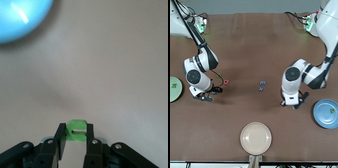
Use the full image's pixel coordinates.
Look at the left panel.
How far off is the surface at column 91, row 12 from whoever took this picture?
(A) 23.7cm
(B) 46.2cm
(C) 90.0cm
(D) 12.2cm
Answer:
(A)
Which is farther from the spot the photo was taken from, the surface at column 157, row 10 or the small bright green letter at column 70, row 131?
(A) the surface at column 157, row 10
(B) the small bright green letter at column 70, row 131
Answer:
(A)
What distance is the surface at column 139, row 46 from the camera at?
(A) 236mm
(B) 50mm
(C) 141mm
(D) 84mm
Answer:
(A)
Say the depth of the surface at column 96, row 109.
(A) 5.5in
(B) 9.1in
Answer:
(B)
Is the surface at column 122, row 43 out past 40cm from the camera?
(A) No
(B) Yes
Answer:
(A)
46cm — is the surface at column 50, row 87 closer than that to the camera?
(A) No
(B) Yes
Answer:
(B)
